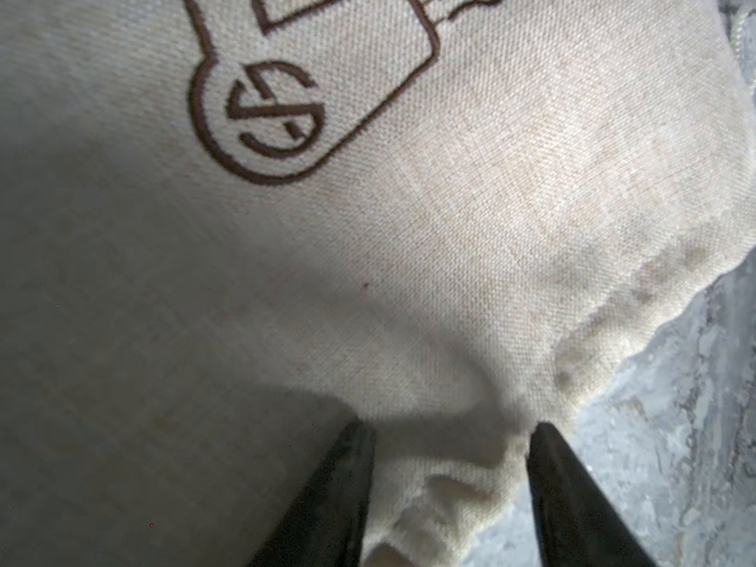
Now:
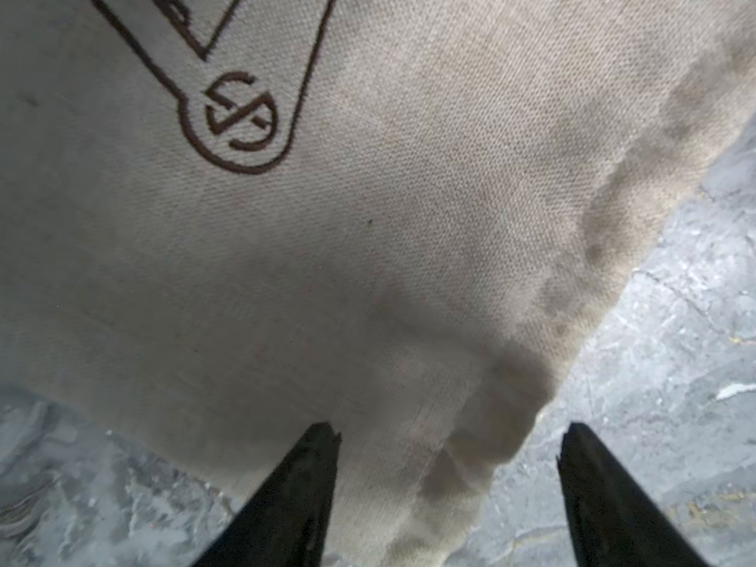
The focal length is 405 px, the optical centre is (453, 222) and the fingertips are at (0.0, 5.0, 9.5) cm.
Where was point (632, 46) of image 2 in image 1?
[626, 217]
